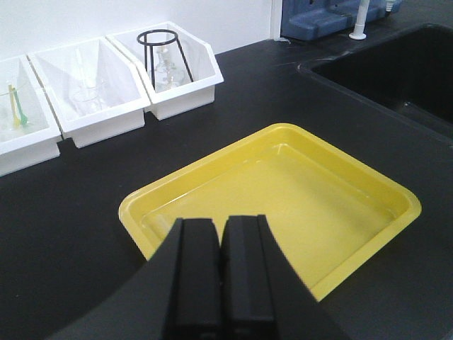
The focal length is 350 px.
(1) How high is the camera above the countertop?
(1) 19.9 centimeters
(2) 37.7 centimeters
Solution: 2
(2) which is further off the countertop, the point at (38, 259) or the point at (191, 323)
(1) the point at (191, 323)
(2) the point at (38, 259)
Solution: 1
